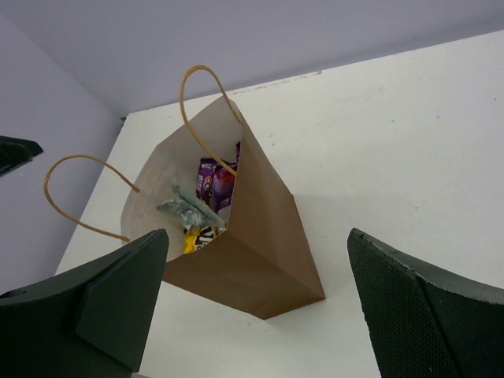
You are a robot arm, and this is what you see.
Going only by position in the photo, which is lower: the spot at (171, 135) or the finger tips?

In the photo, the finger tips appear lower than the spot at (171, 135).

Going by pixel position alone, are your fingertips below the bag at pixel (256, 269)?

No.

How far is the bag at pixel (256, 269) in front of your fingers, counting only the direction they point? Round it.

Close to 0.08 m.

